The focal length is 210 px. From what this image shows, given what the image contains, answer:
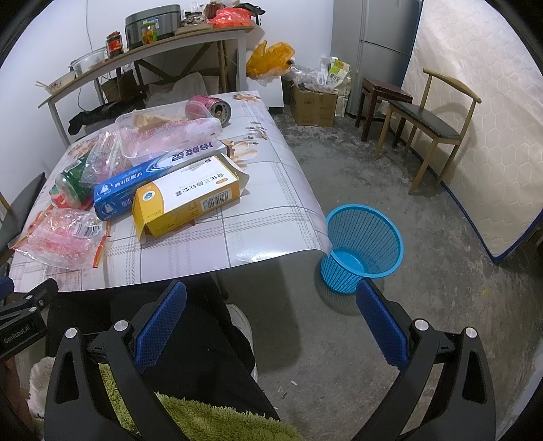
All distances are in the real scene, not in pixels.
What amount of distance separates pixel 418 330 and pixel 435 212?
1.22 metres

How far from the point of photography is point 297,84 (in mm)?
1320

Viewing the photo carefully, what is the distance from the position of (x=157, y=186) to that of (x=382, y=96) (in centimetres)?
142.1

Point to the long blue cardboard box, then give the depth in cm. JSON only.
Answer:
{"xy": [125, 185], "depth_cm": 21.5}

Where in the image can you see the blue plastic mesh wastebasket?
(363,244)

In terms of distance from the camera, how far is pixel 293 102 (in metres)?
1.42

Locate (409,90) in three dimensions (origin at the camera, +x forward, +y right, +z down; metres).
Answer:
(1.146, 1.150, -1.090)

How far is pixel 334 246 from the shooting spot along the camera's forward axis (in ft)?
2.39

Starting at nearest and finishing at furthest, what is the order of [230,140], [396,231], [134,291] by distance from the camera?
[134,291], [230,140], [396,231]

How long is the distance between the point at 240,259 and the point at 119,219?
0.18 metres

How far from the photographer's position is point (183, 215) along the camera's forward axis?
21.4 cm

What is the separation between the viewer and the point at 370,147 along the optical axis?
1287 mm

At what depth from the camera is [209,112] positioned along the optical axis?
1.122 feet

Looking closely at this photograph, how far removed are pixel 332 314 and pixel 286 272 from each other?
8.51 inches

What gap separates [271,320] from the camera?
0.61m

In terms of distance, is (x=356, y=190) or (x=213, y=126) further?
(x=356, y=190)

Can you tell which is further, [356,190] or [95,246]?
[356,190]

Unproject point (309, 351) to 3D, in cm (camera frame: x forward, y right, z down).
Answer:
(53.7, 12.3, 38.6)

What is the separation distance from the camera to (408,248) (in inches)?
29.95
